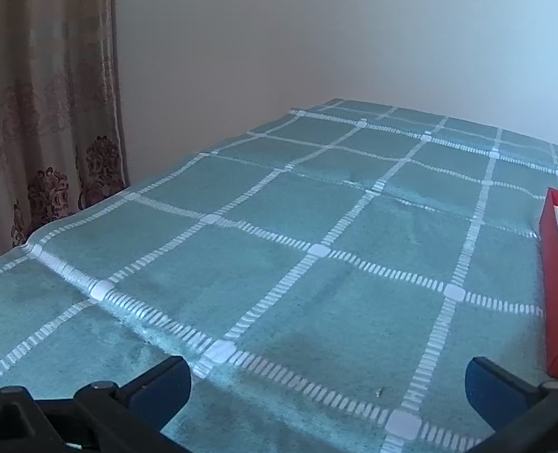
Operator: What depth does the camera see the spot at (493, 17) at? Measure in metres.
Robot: 0.685 metres
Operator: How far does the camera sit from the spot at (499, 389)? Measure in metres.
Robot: 0.103 metres
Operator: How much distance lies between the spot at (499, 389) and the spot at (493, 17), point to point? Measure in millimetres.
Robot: 834 millimetres
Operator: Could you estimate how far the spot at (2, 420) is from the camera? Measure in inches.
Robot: 2.9 inches
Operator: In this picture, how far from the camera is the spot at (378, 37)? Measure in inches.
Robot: 30.5 inches
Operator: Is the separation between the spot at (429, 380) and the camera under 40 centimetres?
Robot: yes
